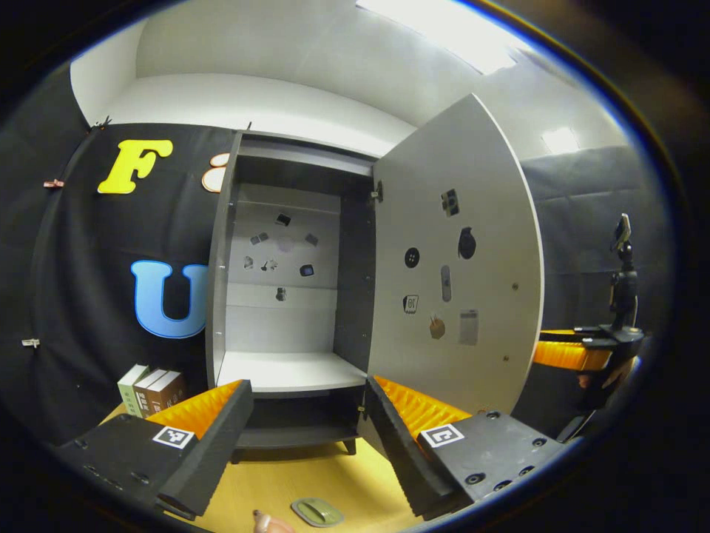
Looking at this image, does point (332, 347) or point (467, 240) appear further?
point (332, 347)

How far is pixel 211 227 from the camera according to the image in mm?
761

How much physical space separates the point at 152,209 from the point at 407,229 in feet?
2.884

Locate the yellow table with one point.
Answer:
[308,481]

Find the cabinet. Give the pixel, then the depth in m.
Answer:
(286, 295), 0.742 m

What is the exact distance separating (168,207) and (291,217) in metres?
0.493

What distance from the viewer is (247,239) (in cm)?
71.1

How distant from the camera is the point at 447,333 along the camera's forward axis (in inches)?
13.30

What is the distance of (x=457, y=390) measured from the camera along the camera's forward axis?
288 millimetres

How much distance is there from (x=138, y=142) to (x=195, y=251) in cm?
67.8

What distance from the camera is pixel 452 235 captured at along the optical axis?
1.140 feet

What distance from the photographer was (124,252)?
54.8 centimetres

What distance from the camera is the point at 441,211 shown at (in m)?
0.372

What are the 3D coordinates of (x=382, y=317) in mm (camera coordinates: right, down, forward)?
(64, 126, 513)

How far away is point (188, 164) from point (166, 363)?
36.05 inches

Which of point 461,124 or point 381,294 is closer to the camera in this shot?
point 461,124

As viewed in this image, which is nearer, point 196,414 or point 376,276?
point 196,414

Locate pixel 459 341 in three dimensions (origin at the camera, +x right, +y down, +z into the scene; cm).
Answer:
(16.0, 12.2, 31.1)

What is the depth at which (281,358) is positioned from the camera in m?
0.642
